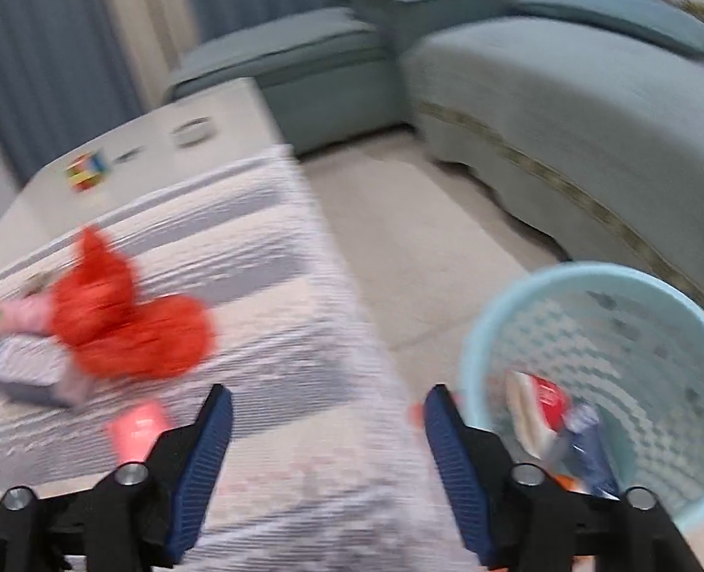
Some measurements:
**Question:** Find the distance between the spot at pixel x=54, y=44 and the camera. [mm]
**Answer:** 1482mm

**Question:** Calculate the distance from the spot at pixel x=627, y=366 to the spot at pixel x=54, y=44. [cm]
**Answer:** 260.6cm

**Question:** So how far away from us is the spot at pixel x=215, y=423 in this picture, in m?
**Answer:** 0.104m

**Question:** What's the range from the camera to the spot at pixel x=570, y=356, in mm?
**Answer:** 425mm

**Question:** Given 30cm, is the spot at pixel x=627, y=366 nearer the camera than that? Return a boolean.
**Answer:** false

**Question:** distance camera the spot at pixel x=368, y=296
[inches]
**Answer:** 34.4in

